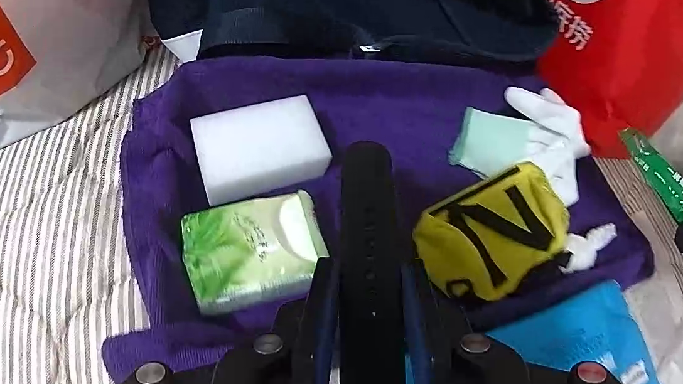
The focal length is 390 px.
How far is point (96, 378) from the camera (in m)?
0.153
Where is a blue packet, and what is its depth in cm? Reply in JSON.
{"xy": [582, 331], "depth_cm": 16.8}
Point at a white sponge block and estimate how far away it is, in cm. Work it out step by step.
Location: (262, 147)
Opposite edges: (198, 163), (324, 135)
Span in the image = √((324 - 198)² + (163 - 135)²) = 129 px
True span ≈ 8.0 cm
Distance = focal length · true span / span in the image = 390 · 8.0 / 129 = 24.2 cm
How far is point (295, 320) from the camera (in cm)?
9.1
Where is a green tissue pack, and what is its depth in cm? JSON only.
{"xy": [248, 250], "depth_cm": 19.1}
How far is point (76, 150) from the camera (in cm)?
23.6
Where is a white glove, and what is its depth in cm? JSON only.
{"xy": [556, 130], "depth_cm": 27.7}
